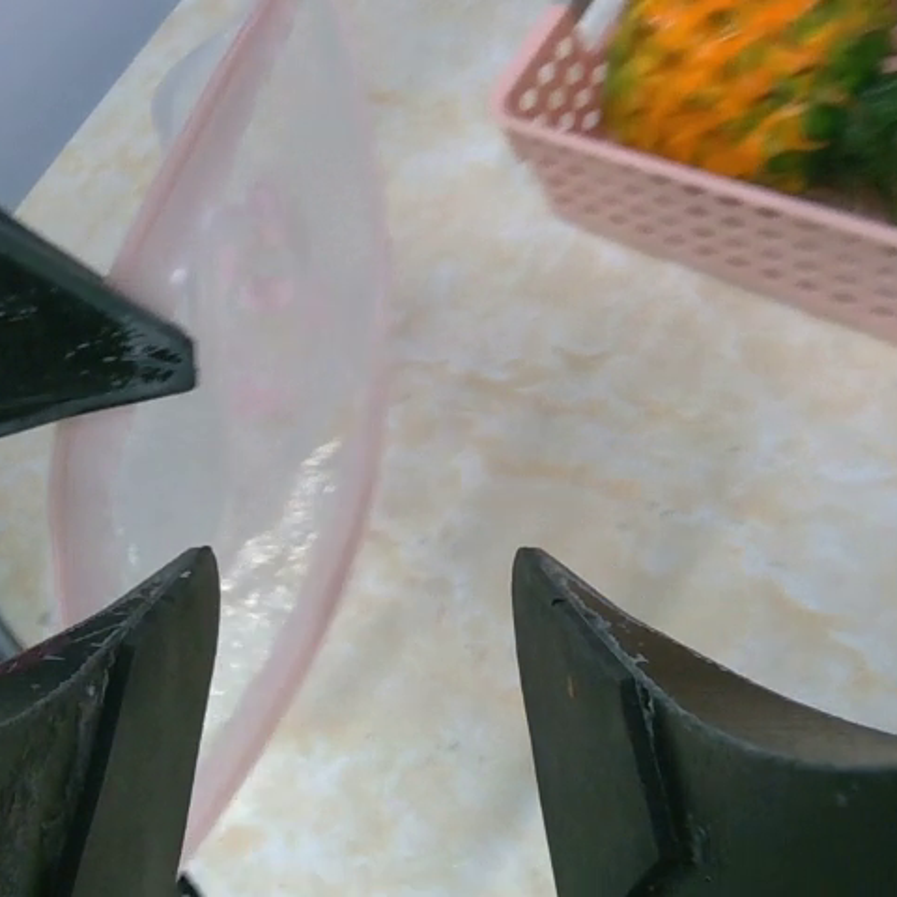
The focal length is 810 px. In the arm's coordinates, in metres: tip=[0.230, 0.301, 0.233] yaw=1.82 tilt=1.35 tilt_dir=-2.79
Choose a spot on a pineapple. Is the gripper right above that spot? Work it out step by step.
Pineapple: at (752, 92)
Where the gripper would land: (584, 720)
Error right in the image ≈ 0.102 m
Error up in the image ≈ 0.204 m
Image right, in the arm's axes = (cos(yaw), sin(yaw)) = (cos(1.82), sin(1.82)) = (-0.247, 0.969)
Image up, in the arm's axes = (-sin(yaw), cos(yaw)) = (-0.969, -0.247)
Move = error right × image right + error up × image up = 0.102 × (-0.247, 0.969) + 0.204 × (-0.969, -0.247) = (-0.223, 0.048) m
Target = tip + move = (0.230, 0.301) + (-0.223, 0.048) = (0.007, 0.349) m
Length of the move = √((-0.223)² + 0.048²) = 0.228 m
Lined up (within 0.02 m)? 0.228 ≥ 0.02, so no
